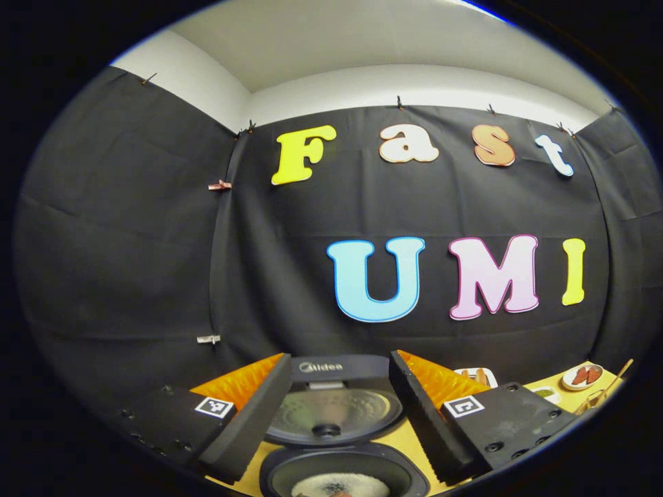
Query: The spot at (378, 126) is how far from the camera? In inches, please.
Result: In camera coordinates, the spot at (378, 126) has a depth of 31.1 in.
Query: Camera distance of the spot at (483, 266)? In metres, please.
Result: The spot at (483, 266) sits 0.598 m from the camera.
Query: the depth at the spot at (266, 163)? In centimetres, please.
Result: The spot at (266, 163) lies at roughly 94.3 cm from the camera.
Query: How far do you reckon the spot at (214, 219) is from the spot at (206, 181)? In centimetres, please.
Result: The spot at (214, 219) and the spot at (206, 181) sit about 20.2 cm from each other.
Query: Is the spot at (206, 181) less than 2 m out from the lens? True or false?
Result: True.
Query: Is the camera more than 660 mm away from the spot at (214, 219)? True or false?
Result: True.
